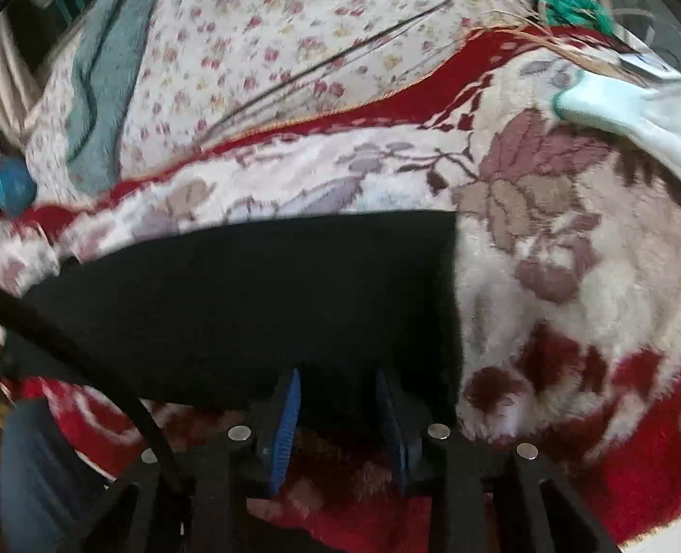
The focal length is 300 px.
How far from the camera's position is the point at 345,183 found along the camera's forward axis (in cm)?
22.3

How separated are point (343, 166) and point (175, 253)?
15.6 cm

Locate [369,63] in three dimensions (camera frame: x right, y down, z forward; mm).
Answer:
(46, -329, 368)

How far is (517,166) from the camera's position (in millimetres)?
186

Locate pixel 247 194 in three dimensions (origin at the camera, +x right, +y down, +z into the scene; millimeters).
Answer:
(-82, -75, 250)

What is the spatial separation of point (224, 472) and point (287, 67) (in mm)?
514

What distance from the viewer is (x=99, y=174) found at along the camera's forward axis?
1.616 feet

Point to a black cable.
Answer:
(69, 346)

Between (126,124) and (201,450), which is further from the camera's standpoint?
(126,124)

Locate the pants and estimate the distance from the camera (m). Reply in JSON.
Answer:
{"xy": [260, 298], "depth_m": 0.148}

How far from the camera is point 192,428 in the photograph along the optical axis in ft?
0.44

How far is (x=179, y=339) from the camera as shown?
0.14m

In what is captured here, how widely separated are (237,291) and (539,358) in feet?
0.51

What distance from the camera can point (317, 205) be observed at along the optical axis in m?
0.21

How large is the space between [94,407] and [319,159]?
294mm

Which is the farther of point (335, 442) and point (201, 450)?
point (335, 442)

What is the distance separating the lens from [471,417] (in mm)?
109

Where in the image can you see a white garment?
[643, 116]

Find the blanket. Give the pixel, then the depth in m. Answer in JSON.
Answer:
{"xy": [572, 274], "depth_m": 0.118}

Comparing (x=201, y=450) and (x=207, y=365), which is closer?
(x=201, y=450)

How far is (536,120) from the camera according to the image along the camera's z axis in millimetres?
170
